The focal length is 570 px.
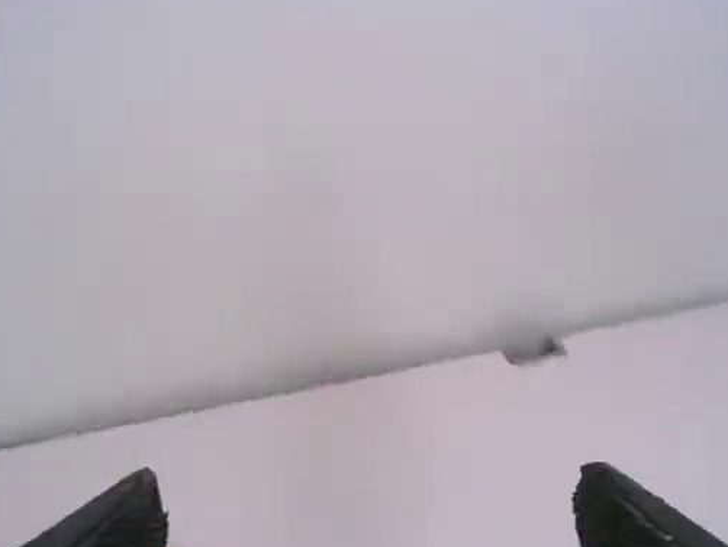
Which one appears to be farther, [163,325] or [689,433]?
[163,325]

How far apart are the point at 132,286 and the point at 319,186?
0.206m

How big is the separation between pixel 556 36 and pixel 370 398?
38.2 cm

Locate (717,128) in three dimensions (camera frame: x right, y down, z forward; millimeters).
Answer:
(353, -145, 564)

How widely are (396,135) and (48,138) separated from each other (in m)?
0.293

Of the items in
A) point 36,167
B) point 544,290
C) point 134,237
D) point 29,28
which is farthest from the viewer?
point 544,290

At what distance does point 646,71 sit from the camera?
1.711 ft

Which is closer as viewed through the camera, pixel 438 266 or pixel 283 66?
pixel 283 66

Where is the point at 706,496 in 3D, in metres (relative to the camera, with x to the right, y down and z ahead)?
(0.277, 0.180, 0.445)

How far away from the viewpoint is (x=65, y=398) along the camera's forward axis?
0.594 m

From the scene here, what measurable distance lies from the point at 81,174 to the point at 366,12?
0.275m

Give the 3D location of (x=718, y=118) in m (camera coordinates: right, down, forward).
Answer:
(0.351, -0.154, 0.558)

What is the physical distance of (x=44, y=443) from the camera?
580 mm

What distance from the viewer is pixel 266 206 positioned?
0.529 meters

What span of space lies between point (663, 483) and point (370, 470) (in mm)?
247

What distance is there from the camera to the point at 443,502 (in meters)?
0.468

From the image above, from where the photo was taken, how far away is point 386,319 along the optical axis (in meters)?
0.613

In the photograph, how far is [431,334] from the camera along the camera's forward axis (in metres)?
0.632

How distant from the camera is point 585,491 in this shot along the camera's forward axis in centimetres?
8.4

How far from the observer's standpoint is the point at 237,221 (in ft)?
1.744

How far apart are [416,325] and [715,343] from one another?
0.322 metres

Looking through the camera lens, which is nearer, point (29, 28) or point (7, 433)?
point (29, 28)

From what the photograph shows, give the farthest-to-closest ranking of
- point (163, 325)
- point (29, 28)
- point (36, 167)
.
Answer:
point (163, 325) > point (36, 167) > point (29, 28)
